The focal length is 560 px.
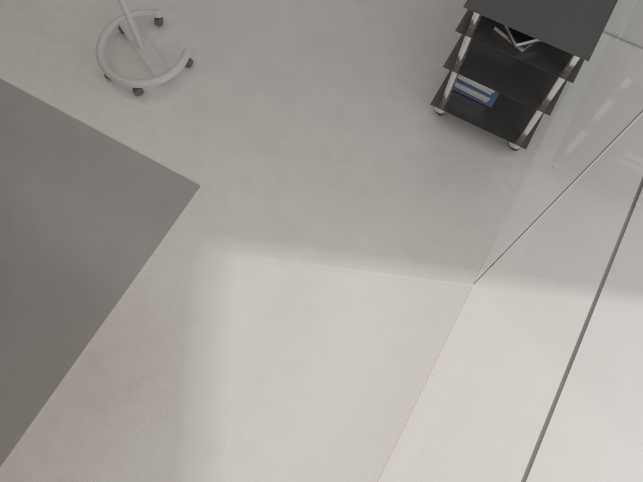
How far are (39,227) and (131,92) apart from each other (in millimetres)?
924

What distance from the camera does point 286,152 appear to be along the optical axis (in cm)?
309

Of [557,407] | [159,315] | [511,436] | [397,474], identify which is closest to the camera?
[557,407]

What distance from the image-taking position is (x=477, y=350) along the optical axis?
1.83 m

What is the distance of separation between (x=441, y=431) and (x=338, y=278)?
1224 millimetres

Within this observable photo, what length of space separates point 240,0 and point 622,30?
2.17 metres

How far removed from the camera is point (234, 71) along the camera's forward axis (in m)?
3.28

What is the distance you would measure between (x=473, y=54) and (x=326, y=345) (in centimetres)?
162

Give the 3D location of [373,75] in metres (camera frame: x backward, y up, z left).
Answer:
(-3.28, 0.97, -0.31)

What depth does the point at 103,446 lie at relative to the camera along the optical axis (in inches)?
100

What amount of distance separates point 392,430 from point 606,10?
208 cm

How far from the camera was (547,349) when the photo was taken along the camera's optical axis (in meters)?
1.13

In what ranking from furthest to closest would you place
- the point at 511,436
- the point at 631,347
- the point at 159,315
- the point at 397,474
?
1. the point at 159,315
2. the point at 397,474
3. the point at 511,436
4. the point at 631,347

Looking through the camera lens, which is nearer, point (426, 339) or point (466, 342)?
point (466, 342)

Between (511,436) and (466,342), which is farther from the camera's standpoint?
(466,342)

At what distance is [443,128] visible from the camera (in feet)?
10.4

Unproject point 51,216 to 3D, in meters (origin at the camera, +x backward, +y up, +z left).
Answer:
(-2.94, 0.13, 1.42)

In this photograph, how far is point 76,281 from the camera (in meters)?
2.81

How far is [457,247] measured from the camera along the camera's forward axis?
291 centimetres

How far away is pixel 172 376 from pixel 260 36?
2.04m

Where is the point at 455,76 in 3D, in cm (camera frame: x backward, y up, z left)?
(-283, 84, -68)

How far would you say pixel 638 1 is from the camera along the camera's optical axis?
236 centimetres

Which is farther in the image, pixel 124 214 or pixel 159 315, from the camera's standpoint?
pixel 124 214
